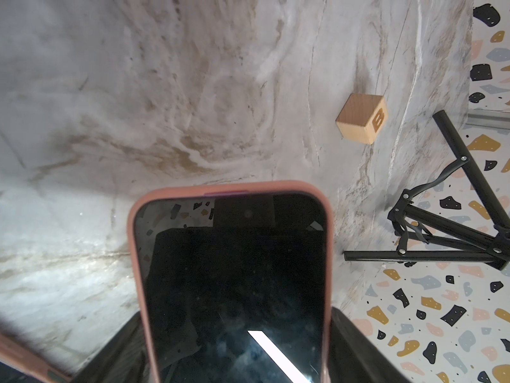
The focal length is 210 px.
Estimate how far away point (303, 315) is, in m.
0.08
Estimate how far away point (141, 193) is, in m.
0.12
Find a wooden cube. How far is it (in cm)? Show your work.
Pixel: (363, 115)
Opposite edges: (344, 105), (382, 127)
Span in pixels = √((382 − 344)² + (127 − 105)²) = 44 px
Real span ≈ 4.0 cm
Depth = focal length × real span / span in pixels = 210 × 4.0 / 44 = 19.1 cm
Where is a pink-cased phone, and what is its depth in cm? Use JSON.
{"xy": [276, 186], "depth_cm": 7.7}
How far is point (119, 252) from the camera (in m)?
0.13
